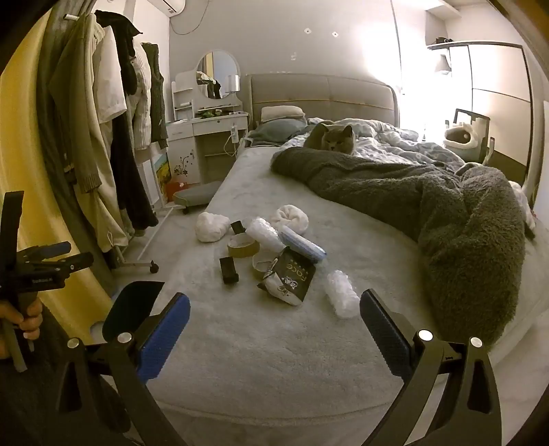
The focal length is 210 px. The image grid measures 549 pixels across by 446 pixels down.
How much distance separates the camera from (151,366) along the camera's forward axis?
0.060 metres

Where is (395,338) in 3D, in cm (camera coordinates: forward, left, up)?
(6.8, -5.0, -4.4)

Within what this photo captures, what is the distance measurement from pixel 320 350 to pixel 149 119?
1.299m

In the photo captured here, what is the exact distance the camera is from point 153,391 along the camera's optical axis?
14.2 cm

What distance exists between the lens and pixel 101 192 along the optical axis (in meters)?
0.556

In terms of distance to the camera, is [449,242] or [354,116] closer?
[449,242]

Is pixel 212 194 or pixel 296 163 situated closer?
pixel 296 163

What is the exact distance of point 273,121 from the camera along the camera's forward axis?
1350mm

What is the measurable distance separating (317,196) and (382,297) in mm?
336

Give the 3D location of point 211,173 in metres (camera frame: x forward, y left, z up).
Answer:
(1.923, 0.604, 0.550)

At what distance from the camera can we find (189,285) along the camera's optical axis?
11.09 inches

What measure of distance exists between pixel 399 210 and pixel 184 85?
2.122 metres

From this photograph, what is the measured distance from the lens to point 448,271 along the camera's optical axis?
0.182 meters

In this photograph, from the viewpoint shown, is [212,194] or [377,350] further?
[212,194]

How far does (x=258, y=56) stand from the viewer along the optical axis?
4.941ft

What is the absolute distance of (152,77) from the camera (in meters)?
0.801

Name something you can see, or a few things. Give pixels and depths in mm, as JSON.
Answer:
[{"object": "grey plush bed cover", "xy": [274, 343], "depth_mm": 201}, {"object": "dark grey fleece blanket", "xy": [446, 213], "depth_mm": 220}]

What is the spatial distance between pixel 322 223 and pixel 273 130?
1.099m
